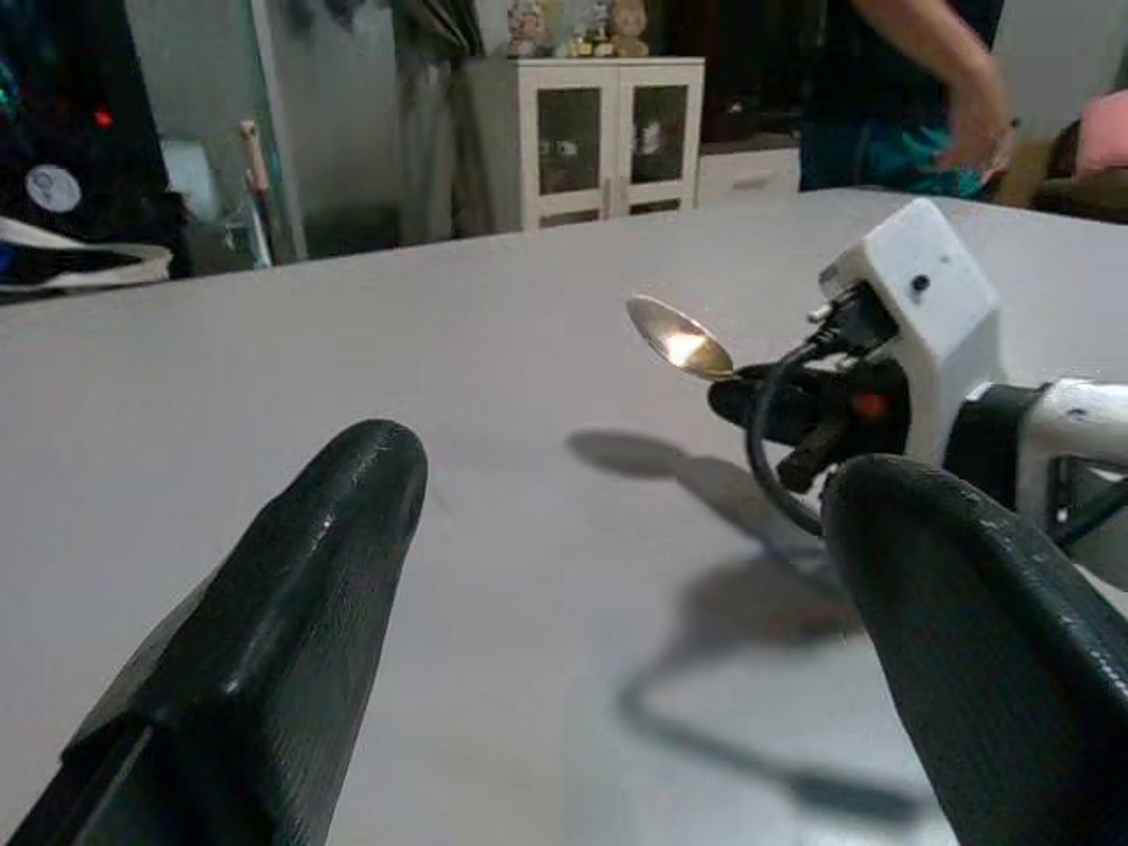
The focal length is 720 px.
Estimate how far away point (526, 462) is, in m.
0.32
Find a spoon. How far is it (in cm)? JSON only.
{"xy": [675, 335], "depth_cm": 34.6}
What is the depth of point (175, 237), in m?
0.89
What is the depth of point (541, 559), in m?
0.26
